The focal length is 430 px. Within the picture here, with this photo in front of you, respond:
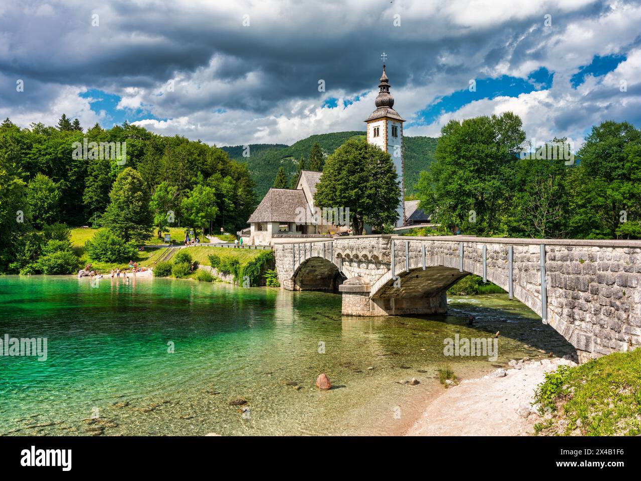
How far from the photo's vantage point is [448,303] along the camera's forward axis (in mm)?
32772

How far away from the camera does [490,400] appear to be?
38.2 feet

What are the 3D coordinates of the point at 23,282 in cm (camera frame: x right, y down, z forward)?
(-3304, 467, 4751)

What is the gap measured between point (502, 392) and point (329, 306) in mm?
21175

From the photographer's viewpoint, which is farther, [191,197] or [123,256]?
[191,197]

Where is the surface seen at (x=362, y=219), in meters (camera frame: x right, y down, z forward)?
(5.01, -2.50, 51.07)

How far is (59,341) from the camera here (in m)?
21.0

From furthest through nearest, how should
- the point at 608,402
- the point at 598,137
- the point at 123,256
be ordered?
1. the point at 123,256
2. the point at 598,137
3. the point at 608,402

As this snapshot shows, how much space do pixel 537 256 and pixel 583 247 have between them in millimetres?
1933

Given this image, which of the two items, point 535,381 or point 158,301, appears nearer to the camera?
point 535,381

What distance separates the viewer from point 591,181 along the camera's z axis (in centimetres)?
4033

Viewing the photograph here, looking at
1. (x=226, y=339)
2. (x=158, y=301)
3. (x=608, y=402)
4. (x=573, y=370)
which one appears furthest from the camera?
(x=158, y=301)

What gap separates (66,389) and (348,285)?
55.5 ft

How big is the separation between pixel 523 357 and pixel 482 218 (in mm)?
32256

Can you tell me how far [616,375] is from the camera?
8.63 metres

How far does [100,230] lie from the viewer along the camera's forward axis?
65517 millimetres

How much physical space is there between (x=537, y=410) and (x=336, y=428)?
479 centimetres

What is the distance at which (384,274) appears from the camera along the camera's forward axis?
25.5m

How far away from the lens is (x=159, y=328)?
24476 mm

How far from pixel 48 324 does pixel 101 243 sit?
125ft

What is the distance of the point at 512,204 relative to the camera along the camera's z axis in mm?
47816

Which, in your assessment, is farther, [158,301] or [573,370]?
[158,301]

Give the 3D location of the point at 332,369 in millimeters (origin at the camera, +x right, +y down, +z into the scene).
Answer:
(461, 4918, 16248)
